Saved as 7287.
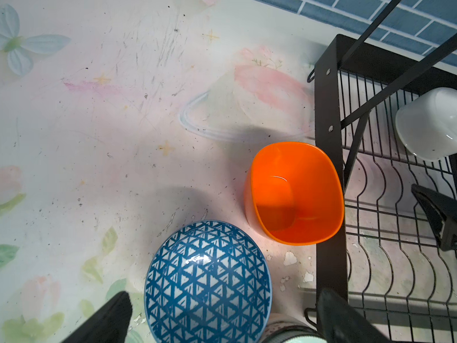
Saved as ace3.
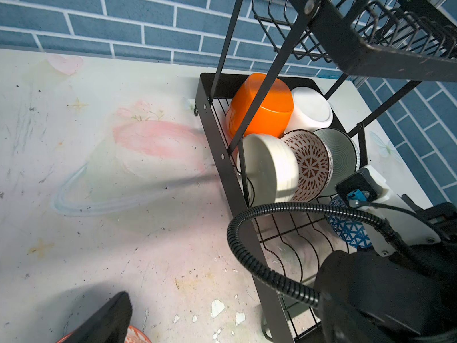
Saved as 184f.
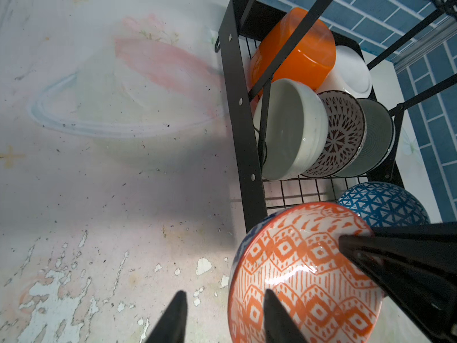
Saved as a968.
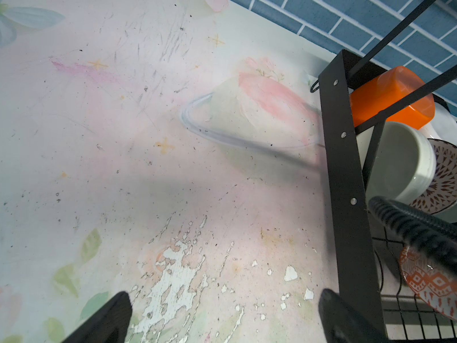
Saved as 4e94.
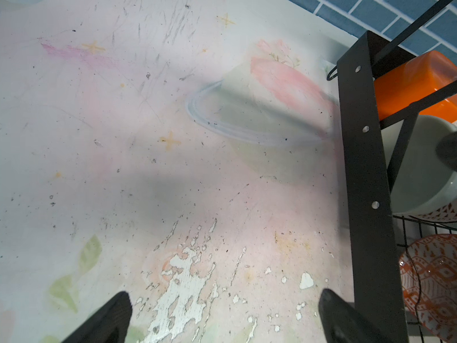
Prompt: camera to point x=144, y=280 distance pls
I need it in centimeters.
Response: 17.9 cm

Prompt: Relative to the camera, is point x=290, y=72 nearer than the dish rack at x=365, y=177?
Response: no

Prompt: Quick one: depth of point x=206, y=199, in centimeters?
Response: 22.3 cm

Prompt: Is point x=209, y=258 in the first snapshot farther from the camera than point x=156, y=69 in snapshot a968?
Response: no

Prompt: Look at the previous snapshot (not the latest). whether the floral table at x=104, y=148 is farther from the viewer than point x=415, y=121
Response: no

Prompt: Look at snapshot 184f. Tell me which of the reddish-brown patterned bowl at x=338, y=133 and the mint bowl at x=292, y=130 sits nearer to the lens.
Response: the mint bowl

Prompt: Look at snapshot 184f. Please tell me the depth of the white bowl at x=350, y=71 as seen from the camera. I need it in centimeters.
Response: 33.7 cm

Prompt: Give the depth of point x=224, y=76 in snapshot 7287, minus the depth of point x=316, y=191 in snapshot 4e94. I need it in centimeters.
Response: 6.1 cm

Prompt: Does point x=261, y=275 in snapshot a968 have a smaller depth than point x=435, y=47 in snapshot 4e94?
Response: yes

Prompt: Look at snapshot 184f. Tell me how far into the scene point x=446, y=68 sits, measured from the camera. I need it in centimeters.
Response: 53.9 cm

